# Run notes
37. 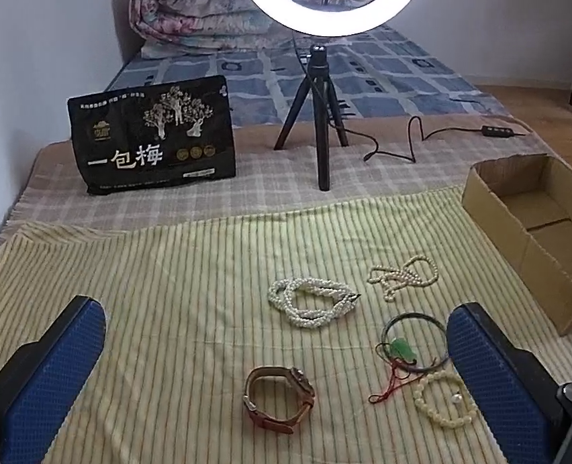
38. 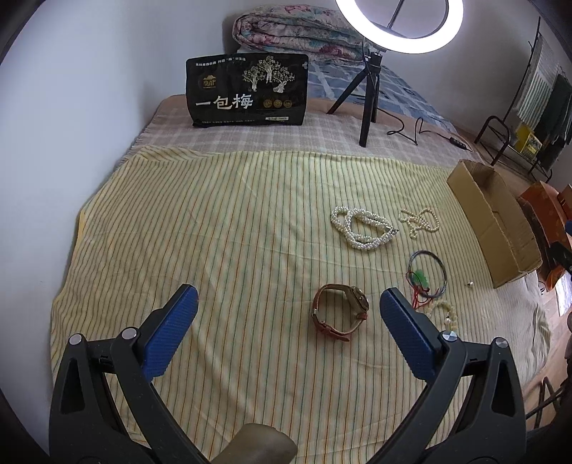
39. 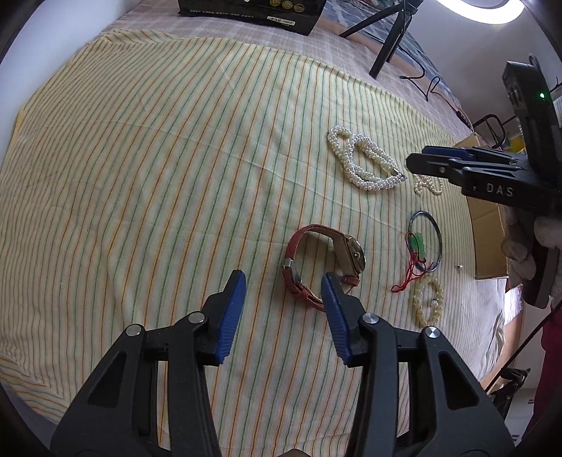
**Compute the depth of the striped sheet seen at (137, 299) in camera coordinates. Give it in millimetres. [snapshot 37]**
420

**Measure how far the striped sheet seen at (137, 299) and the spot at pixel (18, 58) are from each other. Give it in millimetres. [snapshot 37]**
476

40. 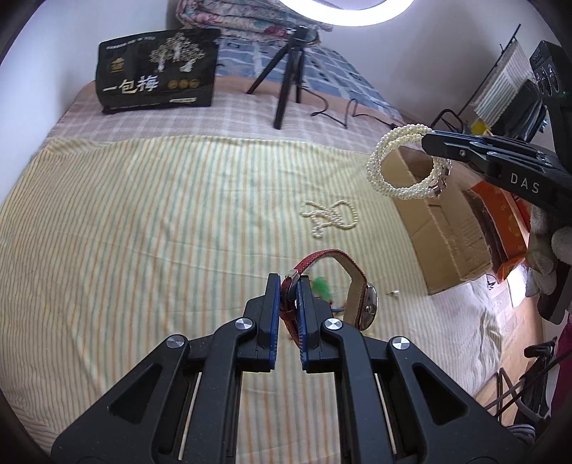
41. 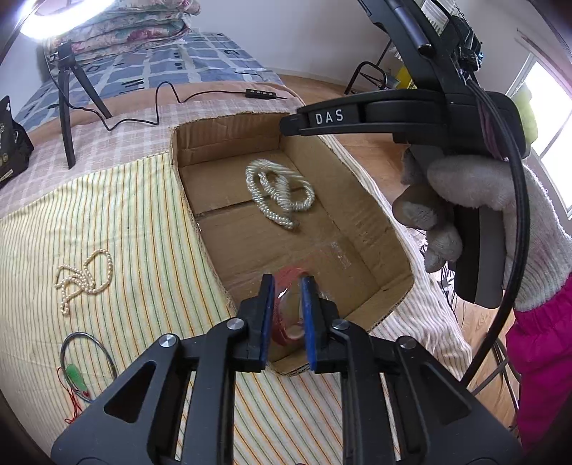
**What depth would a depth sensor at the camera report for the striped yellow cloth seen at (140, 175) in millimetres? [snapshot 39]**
132

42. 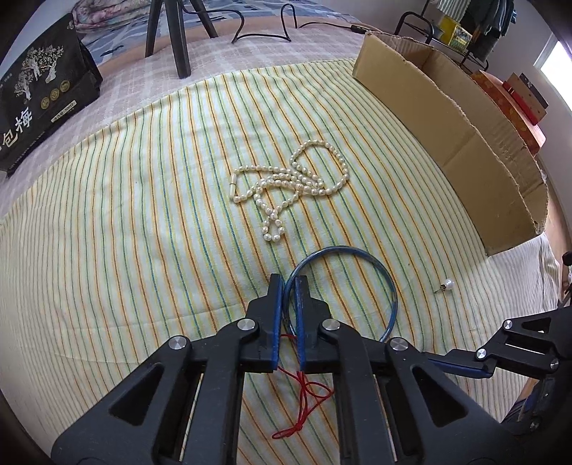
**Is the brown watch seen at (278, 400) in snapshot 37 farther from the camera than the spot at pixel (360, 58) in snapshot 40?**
No.

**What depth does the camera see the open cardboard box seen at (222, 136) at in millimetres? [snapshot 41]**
249

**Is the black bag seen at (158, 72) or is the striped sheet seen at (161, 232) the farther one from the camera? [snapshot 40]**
black bag

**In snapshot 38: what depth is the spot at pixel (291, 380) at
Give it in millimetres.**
176

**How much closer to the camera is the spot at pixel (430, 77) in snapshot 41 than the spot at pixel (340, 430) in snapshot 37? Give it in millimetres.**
253

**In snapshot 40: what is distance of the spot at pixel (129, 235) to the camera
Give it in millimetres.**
193

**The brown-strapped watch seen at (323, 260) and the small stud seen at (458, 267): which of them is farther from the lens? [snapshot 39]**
small stud

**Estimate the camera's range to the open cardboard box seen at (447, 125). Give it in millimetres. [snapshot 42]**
134

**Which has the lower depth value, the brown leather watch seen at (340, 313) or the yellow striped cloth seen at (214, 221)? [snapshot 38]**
brown leather watch

